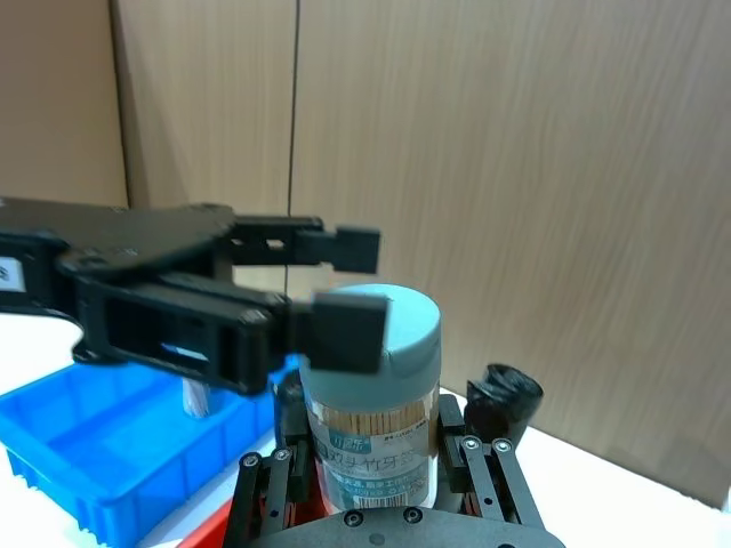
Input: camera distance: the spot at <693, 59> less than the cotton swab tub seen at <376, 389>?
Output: Nope.
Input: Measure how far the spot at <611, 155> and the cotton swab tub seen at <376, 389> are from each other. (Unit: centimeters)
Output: 41.4 cm or so.
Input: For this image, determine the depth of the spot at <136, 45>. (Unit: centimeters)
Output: That's 75.1 cm.
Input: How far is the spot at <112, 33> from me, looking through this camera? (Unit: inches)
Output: Looks like 30.3 in.
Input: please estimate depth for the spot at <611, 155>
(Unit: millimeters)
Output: Roughly 428 mm.
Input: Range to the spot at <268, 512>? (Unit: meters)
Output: I'd estimate 0.119 m.
